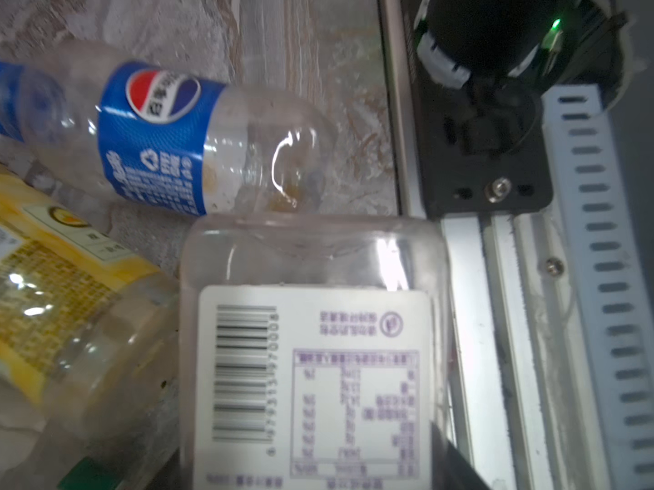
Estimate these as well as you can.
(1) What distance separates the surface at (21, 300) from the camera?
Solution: 9cm
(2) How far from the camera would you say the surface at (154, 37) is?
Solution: 19cm
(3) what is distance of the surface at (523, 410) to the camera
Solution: 16cm
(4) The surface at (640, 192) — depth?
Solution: 19cm
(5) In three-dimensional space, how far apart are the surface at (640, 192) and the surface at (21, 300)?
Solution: 30cm
